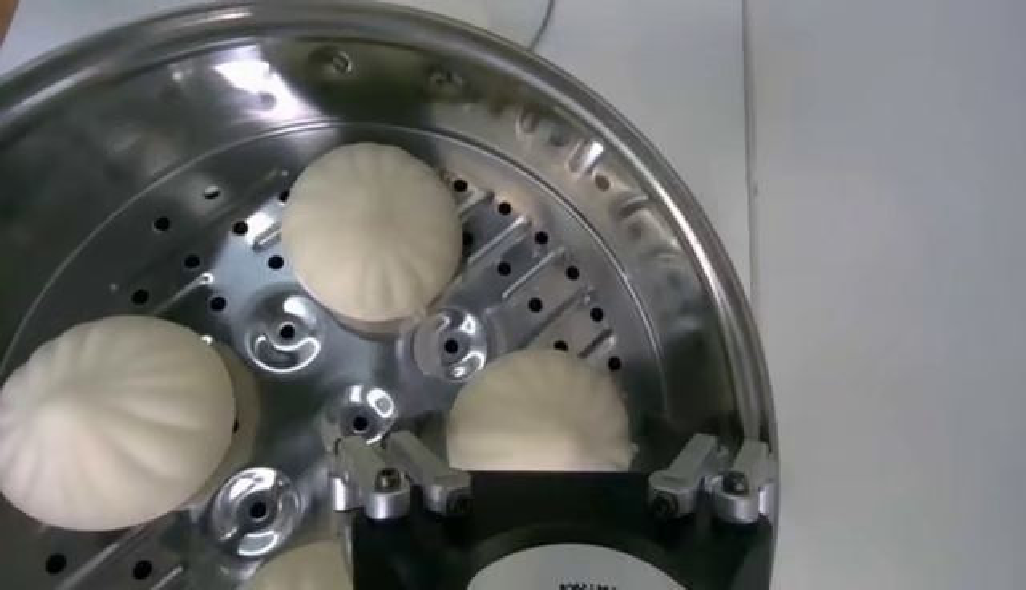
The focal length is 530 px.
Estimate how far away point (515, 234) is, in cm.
25.8
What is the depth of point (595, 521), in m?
0.141
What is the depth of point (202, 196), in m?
0.241
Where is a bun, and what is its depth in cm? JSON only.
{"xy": [537, 412], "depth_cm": 19.5}
